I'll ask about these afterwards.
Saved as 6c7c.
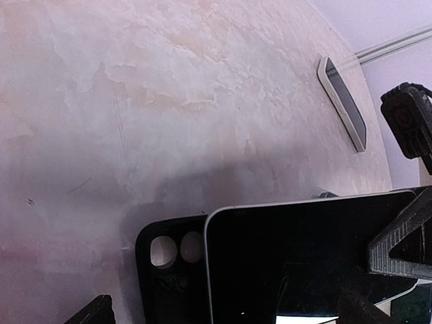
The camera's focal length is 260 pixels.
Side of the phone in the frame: right.
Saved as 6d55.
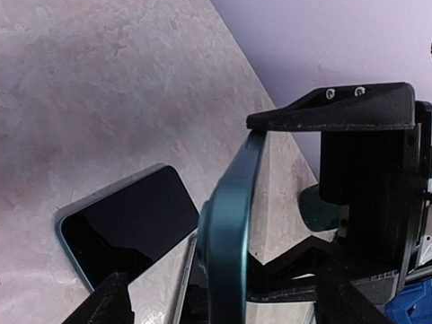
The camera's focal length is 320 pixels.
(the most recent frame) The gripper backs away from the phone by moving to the right.
